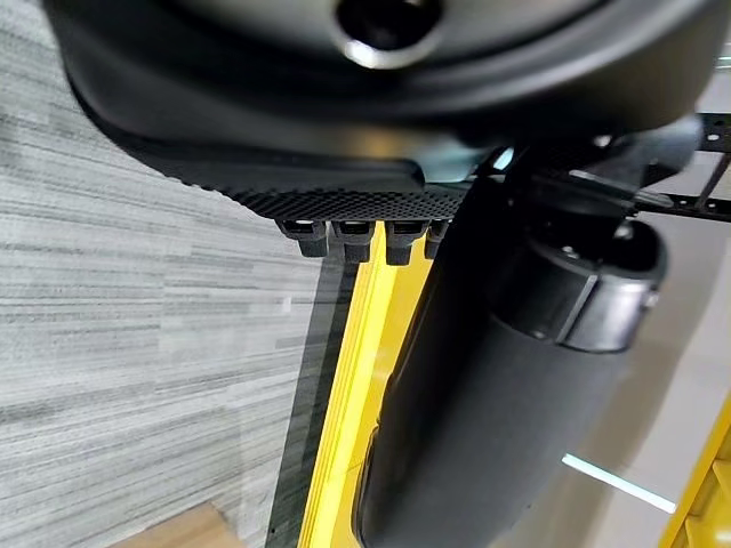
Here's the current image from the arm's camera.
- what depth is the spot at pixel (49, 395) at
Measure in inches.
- About 23.3 in.
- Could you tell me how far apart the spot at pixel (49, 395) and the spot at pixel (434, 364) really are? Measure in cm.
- About 79.9 cm.
